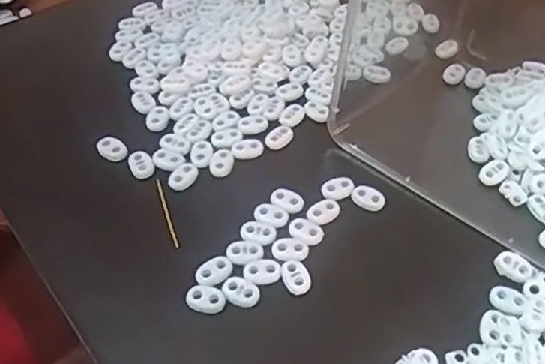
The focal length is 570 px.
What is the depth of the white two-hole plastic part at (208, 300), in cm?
33.2
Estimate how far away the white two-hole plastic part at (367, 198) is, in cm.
38.5
